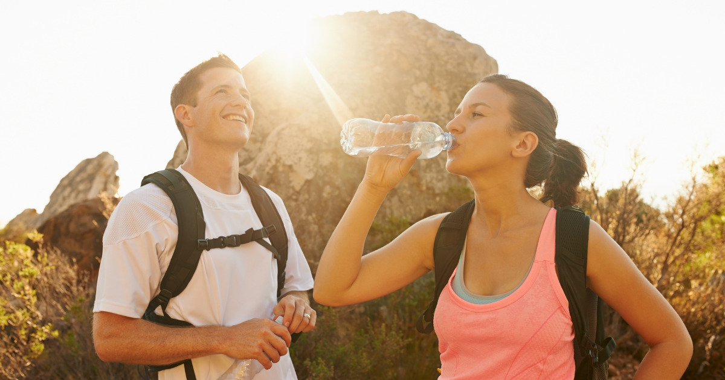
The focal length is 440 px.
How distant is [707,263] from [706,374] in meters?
1.54

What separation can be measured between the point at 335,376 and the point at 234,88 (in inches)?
101

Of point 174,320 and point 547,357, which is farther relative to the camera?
point 174,320

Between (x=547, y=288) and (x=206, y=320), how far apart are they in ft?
4.33

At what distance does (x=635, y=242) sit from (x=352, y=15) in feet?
17.0

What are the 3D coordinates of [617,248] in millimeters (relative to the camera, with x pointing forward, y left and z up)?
(1552, -891, -203)

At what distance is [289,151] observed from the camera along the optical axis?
4.97 m

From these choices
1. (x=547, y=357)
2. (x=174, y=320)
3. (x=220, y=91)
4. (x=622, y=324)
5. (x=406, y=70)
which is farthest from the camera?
(x=406, y=70)

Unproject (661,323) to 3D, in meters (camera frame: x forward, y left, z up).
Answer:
(1.53, -1.03, -0.46)

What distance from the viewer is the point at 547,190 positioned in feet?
6.39

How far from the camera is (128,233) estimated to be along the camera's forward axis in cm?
174

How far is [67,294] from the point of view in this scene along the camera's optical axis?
546cm

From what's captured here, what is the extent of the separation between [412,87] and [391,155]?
4.65 m

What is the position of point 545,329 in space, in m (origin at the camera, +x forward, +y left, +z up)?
(1.46, -0.60, -0.46)

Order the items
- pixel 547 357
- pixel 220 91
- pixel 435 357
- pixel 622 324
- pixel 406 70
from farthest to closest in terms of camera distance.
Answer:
1. pixel 406 70
2. pixel 622 324
3. pixel 435 357
4. pixel 220 91
5. pixel 547 357

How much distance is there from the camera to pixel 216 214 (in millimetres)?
1991

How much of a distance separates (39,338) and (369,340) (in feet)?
10.8

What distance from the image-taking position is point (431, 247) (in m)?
1.88

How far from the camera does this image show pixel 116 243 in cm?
171

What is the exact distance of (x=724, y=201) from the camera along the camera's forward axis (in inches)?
199

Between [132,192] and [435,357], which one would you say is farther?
[435,357]

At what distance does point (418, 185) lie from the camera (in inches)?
227

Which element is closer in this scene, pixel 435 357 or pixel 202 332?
pixel 202 332
